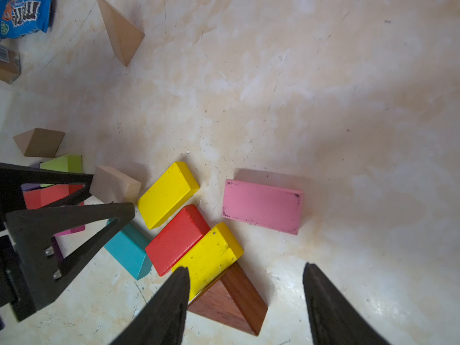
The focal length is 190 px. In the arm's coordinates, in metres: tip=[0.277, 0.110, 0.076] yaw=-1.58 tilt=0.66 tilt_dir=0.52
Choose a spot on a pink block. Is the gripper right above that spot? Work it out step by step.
Pink block: pixel (268, 206)
Where the gripper would land: (276, 240)
Offset right in the image ≈ -0.002 m
Offset up in the image ≈ 0.027 m
Image right, in the arm's axes = (cos(yaw), sin(yaw)) = (cos(-1.58), sin(-1.58)) = (-0.009, -1.000)
Image up, in the arm's axes = (-sin(yaw), cos(yaw)) = (1.000, -0.009)
Move = offset right * image right + offset up * image up = -0.002 * (-0.009, -1.000) + 0.027 * (1.000, -0.009) = (0.027, 0.002) m
Goal = tip + move = (0.277, 0.110) + (0.027, 0.002) = (0.304, 0.112) m
Distance to move = sqrt(0.027^2 + 0.002^2) = 0.027 m
Lined up (within 0.02 m)? 0.027 >= 0.02, so no
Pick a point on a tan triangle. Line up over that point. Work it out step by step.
Tan triangle: pixel (126, 36)
Where the gripper would land: (276, 240)
Offset right in the image ≈ -0.154 m
Offset up in the image ≈ 0.188 m
Image right, in the arm's axes = (cos(yaw), sin(yaw)) = (cos(-1.58), sin(-1.58)) = (-0.009, -1.000)
Image up, in the arm's axes = (-sin(yaw), cos(yaw)) = (1.000, -0.009)
Move = offset right * image right + offset up * image up = -0.154 * (-0.009, -1.000) + 0.188 * (1.000, -0.009) = (0.189, 0.152) m
Goal = tip + move = (0.277, 0.110) + (0.189, 0.152) = (0.466, 0.262) m
Distance to move = sqrt(0.189^2 + 0.152^2) = 0.243 m
Lined up before moving (within 0.02 m)? 0.243 >= 0.02, so no
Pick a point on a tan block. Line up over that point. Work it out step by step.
Tan block: pixel (115, 187)
Where the gripper would land: (276, 240)
Offset right in the image ≈ -0.161 m
Offset up in the image ≈ 0.039 m
Image right, in the arm's axes = (cos(yaw), sin(yaw)) = (cos(-1.58), sin(-1.58)) = (-0.009, -1.000)
Image up, in the arm's axes = (-sin(yaw), cos(yaw)) = (1.000, -0.009)
Move = offset right * image right + offset up * image up = -0.161 * (-0.009, -1.000) + 0.039 * (1.000, -0.009) = (0.040, 0.161) m
Goal = tip + move = (0.277, 0.110) + (0.040, 0.161) = (0.317, 0.271) m
Distance to move = sqrt(0.040^2 + 0.161^2) = 0.166 m
Lined up before moving (within 0.02 m)? 0.166 >= 0.02, so no
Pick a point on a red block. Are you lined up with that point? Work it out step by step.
Red block: pixel (187, 226)
Where the gripper would land: (276, 240)
Offset right in the image ≈ -0.075 m
Offset up in the image ≈ 0.007 m
Image right, in the arm's axes = (cos(yaw), sin(yaw)) = (cos(-1.58), sin(-1.58)) = (-0.009, -1.000)
Image up, in the arm's axes = (-sin(yaw), cos(yaw)) = (1.000, -0.009)
Move = offset right * image right + offset up * image up = -0.075 * (-0.009, -1.000) + 0.007 * (1.000, -0.009) = (0.008, 0.075) m
Goal = tip + move = (0.277, 0.110) + (0.008, 0.075) = (0.285, 0.185) m
Distance to move = sqrt(0.008^2 + 0.075^2) = 0.075 m
Lined up (within 0.02 m)? 0.075 >= 0.02, so no
